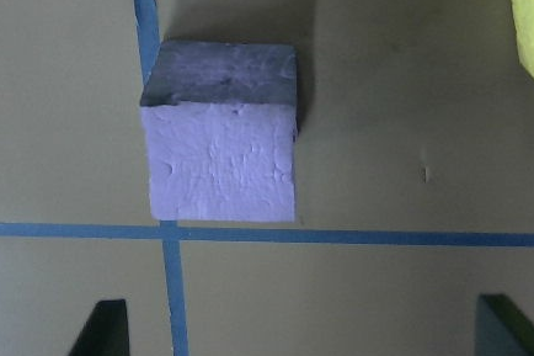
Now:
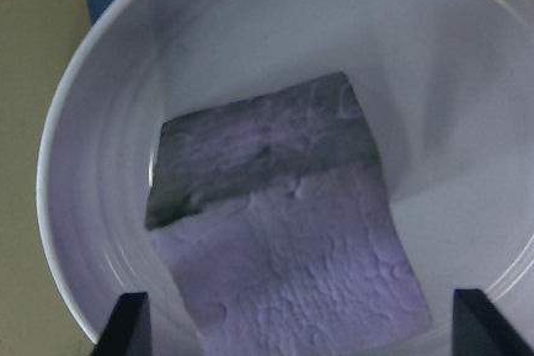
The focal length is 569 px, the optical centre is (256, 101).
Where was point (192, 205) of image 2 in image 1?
moved
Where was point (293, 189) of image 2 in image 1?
moved
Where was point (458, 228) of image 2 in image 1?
out of view
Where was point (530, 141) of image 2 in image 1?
out of view
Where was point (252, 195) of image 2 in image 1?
moved
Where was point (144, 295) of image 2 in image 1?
on the gripper
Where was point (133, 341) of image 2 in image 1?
on the gripper
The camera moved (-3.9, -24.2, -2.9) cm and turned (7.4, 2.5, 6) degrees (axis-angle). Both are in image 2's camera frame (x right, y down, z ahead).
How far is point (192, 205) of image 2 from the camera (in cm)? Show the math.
Match in image 1: it moved, so can't triangulate
Estimated depth ≈ 13.7 cm
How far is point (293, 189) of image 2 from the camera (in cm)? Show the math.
Match in image 1: it moved, so can't triangulate
Estimated depth ≈ 13.4 cm
